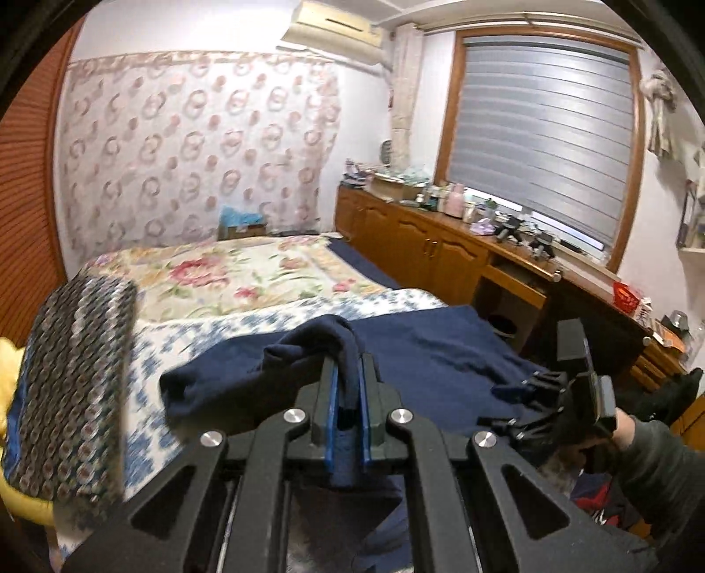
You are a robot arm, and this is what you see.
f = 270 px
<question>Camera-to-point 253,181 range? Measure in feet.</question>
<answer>6.2 feet</answer>
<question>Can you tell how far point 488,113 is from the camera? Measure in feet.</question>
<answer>4.8 feet</answer>
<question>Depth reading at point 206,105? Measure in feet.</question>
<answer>4.5 feet</answer>
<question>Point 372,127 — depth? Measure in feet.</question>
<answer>7.2 feet</answer>
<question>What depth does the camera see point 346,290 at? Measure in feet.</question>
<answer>3.6 feet</answer>
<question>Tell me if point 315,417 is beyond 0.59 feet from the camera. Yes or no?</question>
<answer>no</answer>
